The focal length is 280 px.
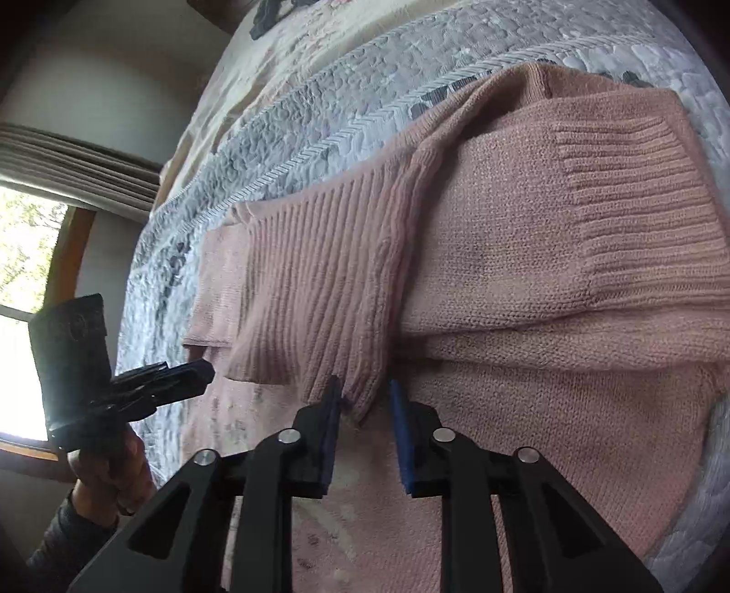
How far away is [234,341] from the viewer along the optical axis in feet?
0.791

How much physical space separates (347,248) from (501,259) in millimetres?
88

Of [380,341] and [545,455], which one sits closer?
[545,455]

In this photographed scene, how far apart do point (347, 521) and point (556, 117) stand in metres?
0.254

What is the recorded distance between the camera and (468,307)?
0.378 feet

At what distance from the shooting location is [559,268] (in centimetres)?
9.2

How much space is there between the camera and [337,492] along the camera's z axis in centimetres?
14.4

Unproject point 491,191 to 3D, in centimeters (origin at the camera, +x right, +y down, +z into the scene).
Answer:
(6.2, -5.9, 11.9)

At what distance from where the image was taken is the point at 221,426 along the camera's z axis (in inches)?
9.50

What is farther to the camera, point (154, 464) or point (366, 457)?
point (154, 464)

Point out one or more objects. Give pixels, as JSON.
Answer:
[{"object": "window", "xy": [23, 297]}]

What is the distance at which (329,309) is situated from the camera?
16.5cm

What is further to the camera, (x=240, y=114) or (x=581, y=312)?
(x=240, y=114)

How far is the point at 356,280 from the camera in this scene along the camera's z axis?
6.08 inches

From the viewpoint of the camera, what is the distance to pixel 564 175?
0.091m

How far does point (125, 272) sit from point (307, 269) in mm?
1459

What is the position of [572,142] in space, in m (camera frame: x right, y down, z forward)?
(0.096, -0.078, 0.085)

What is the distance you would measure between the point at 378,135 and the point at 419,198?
11.4 cm
